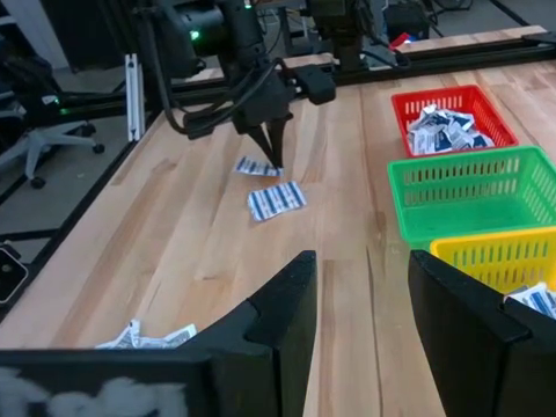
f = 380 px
How far must I translate sideways so my jaws align with the striped packet @ (279,198)? Tell me briefly.
=> About 0.078 m left, I think.
How far must I translate sideways so my jaws align with the yellow bin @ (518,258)? Tell me briefly.
=> About 0.136 m right, I think.
Would moving the gripper 0.2 m in its pointing direction leave it still before the striped packet @ (279,198)? Yes or no?
=> yes
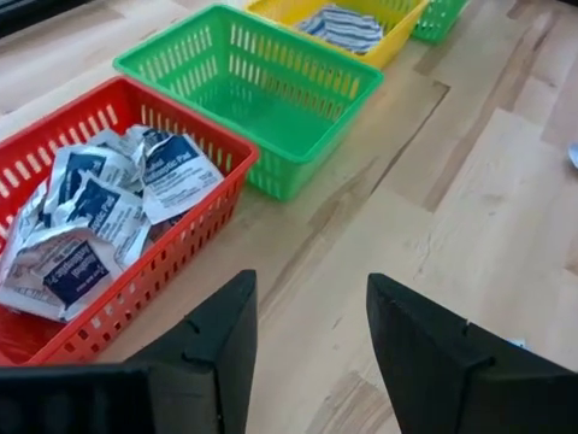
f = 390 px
How far must I translate sideways so my jaws align with the green bin @ (273,84)? Tell me briefly.
=> About 0.018 m left, I think.
Would moving the gripper 0.56 m in its pointing direction leave it still before the green bin @ (273,84)? Yes or no?
=> no
